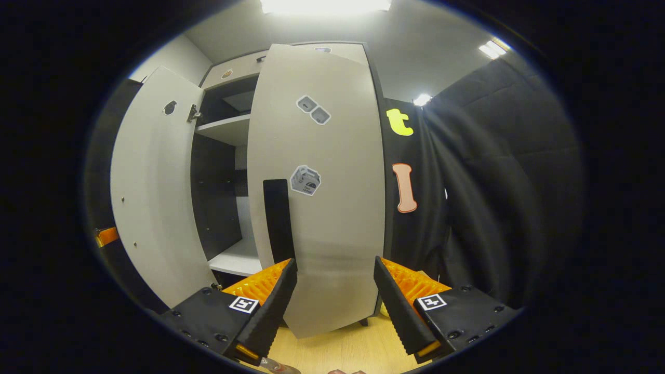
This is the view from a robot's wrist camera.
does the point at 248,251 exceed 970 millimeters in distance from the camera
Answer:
Nope
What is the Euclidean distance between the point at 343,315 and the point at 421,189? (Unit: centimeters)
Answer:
88.2 centimeters
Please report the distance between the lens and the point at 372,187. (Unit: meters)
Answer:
0.310 meters
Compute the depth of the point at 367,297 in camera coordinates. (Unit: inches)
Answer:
13.1 inches
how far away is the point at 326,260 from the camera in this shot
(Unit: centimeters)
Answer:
30.9 centimeters
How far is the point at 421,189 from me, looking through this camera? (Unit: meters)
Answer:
0.926 meters
